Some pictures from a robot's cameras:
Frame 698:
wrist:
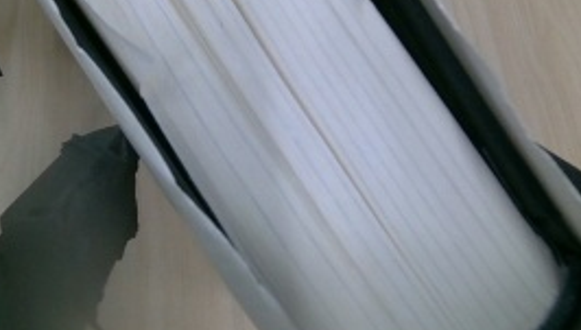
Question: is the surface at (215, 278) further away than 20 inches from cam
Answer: no

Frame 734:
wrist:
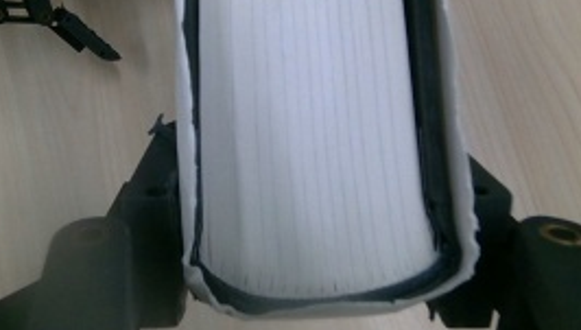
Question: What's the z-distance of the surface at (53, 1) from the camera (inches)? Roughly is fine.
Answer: 11 inches

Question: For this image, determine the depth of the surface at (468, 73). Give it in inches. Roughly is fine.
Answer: 12 inches

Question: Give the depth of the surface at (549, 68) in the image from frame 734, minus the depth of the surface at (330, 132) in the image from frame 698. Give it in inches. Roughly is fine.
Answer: 8 inches

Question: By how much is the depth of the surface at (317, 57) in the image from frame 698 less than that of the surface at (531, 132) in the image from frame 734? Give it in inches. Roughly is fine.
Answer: 8 inches

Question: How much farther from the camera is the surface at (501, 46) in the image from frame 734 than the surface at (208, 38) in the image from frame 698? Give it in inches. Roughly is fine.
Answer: 8 inches

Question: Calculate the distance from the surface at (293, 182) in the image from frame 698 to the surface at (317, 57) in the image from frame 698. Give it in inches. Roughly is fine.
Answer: 1 inch

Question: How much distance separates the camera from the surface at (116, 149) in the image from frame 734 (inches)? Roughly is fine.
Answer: 11 inches

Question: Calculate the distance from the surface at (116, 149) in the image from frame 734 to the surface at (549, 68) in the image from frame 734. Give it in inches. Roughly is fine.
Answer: 10 inches

